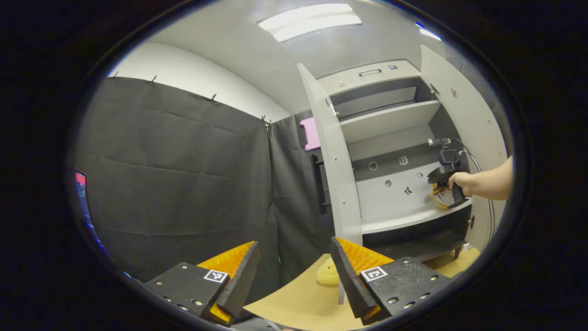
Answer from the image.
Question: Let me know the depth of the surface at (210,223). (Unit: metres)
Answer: Estimated at 0.731 metres.

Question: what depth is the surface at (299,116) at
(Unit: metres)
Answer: Close to 1.110 metres.

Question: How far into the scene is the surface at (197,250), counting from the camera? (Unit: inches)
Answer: It's roughly 22.6 inches from the lens.

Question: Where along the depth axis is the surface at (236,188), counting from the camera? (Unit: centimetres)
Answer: Maybe 99.7 centimetres.

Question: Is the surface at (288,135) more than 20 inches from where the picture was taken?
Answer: yes

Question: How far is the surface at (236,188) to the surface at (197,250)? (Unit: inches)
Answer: Roughly 22.8 inches.

